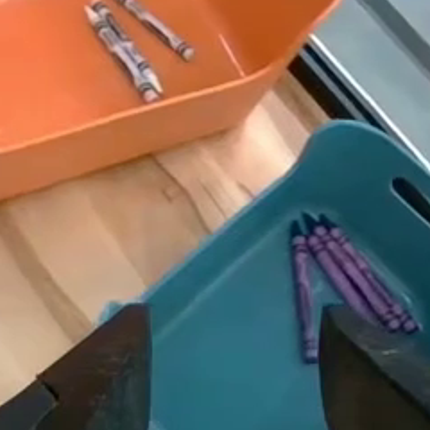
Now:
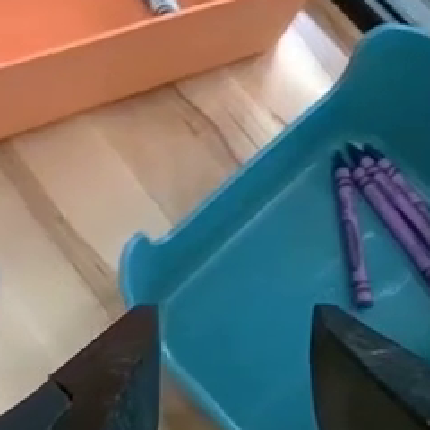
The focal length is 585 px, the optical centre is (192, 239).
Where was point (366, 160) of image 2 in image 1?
[320, 229]
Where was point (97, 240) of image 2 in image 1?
[78, 296]
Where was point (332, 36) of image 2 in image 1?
[296, 113]
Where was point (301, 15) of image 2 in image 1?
[268, 94]
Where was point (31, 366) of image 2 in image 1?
hidden
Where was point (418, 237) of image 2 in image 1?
[364, 300]
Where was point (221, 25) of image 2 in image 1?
[194, 112]
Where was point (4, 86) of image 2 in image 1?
[3, 165]
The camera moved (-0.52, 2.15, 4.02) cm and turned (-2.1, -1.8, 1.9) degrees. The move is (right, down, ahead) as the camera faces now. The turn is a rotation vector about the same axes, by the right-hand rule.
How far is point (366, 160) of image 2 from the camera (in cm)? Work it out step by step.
Match in image 1: (320, 229)
Lens distortion: small
With the camera's turn undone = (320, 229) rotated by (2.1, 1.8, -1.9) degrees = (339, 203)
Disparity in y = 203 − 160 = 43 px
Pixels from centre = 203 − 239 = -36 px
Depth = (focal length × move down − pixels from centre × move ahead) ÷ disparity = (585 × 2.15 − (-36) × 4.02) ÷ 43 = (1257.75 − (-144.72)) ÷ 43 = 1402.47 ÷ 43 = 32.6 cm
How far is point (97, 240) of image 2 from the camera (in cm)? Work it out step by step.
Match in image 1: (78, 296)
Lens distortion: small
With the camera's turn undone = (78, 296) rotated by (2.1, 1.8, -1.9) degrees = (99, 278)
Disparity in y = 278 − 240 = 38 px
Pixels from centre = 278 − 239 = 39 px
Depth = (focal length × move down − pixels from centre × move ahead) ÷ disparity = (585 × 2.15 − 39 × 4.02) ÷ 38 = (1257.75 − 156.78) ÷ 38 = 1100.97 ÷ 38 = 29.0 cm
